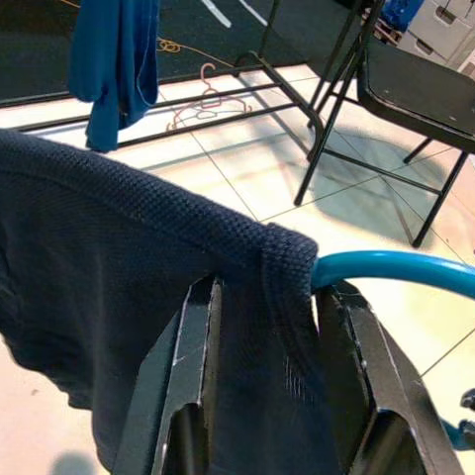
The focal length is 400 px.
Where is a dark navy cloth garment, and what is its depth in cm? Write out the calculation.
Location: (113, 74)
Opposite edges: (69, 74), (156, 76)
Apparent span = √((156 − 69)² + (76 − 74)²) = 87 px
True span ≈ 16.6 cm
Depth = focal length × true span ÷ apparent span = 400 × 16.6 ÷ 87 = 76.3 cm
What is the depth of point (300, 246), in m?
0.10
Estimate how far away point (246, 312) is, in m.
0.10
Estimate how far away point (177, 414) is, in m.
0.07
